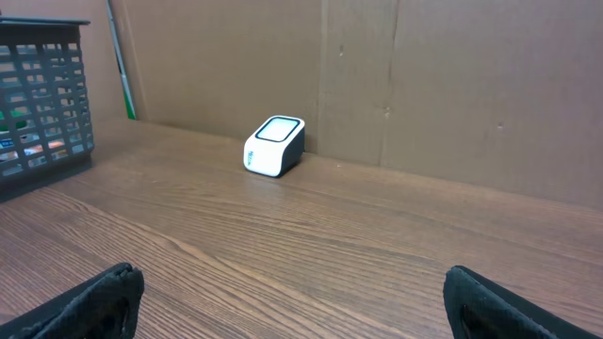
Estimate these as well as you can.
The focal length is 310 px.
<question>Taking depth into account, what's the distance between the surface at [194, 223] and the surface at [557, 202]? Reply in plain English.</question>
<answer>The vector from the surface at [194, 223] to the surface at [557, 202] has a length of 0.596 meters.</answer>
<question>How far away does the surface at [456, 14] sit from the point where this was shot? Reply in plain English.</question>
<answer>Along the camera's viewing axis, the surface at [456, 14] is 0.496 meters out.</answer>
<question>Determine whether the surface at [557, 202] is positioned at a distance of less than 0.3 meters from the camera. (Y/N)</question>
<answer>N</answer>
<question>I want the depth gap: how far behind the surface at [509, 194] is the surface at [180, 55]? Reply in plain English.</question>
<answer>With the surface at [509, 194] set to zero depth, the surface at [180, 55] sits at 0.300 meters.</answer>
